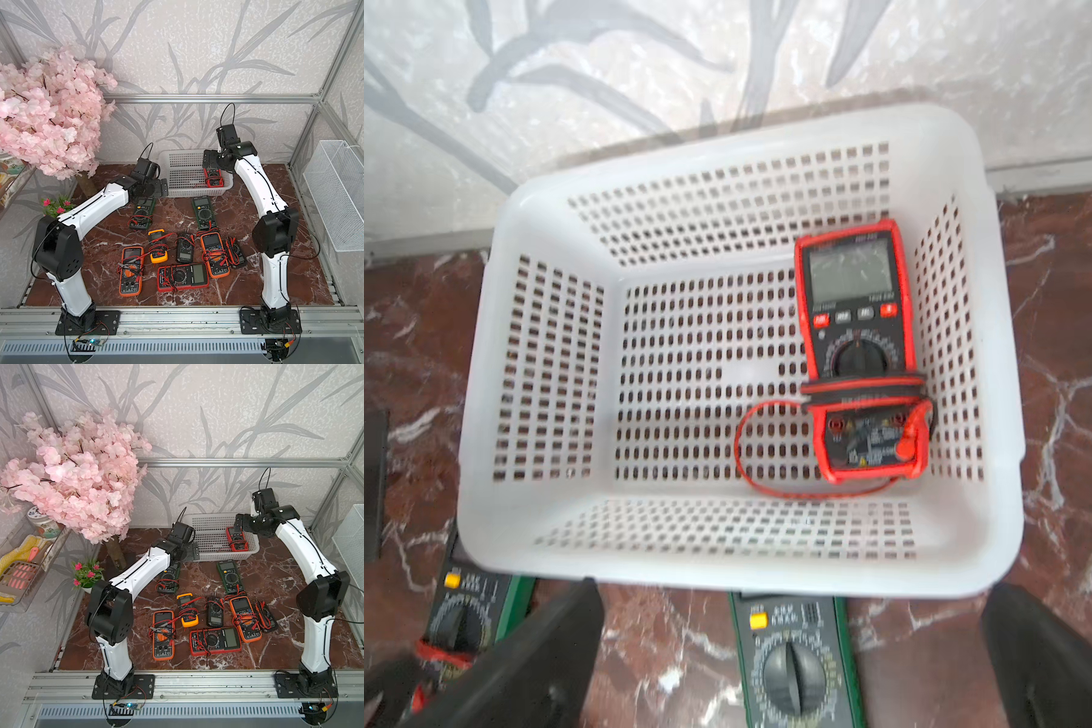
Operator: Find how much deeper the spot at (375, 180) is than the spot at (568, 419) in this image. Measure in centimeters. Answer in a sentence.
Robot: Subtracting the depth of the spot at (568, 419) from that of the spot at (375, 180) gives 10.4 centimeters.
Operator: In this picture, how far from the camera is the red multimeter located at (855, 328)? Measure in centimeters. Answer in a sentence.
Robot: The distance between the lens and the red multimeter located at (855, 328) is 27.2 centimeters.
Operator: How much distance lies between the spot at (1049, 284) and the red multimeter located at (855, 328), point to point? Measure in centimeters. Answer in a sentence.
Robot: The spot at (1049, 284) and the red multimeter located at (855, 328) are 16.3 centimeters apart.
